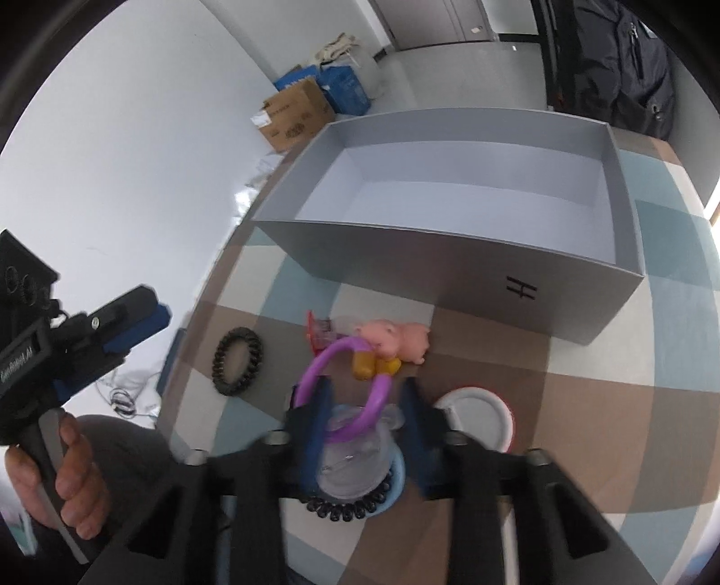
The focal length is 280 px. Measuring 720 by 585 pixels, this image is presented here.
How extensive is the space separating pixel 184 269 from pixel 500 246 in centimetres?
105.6

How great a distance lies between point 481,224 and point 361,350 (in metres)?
0.10

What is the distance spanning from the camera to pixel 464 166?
0.16m

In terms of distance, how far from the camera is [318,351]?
156mm

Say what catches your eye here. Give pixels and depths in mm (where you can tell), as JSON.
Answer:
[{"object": "black coiled hair tie", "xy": [237, 361]}, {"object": "purple ring", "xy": [356, 392]}, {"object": "pink rubbery pig", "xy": [396, 342], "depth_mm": 126}]

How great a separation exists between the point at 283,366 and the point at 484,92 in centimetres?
138.4

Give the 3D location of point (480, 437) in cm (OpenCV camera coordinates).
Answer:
(5.0, 5.5, 10.7)

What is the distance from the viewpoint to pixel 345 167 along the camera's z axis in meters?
0.19

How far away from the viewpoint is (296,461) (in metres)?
0.07

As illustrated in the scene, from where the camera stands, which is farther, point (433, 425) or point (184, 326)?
point (184, 326)

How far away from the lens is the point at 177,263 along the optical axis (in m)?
0.81

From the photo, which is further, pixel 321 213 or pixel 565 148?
pixel 321 213

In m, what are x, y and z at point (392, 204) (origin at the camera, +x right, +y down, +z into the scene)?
(0.018, -0.078, 0.189)

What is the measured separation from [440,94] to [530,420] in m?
1.44

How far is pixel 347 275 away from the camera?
0.16 metres

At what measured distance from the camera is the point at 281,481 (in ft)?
0.21

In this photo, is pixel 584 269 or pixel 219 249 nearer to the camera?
pixel 584 269

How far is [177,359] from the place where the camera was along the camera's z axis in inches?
9.00
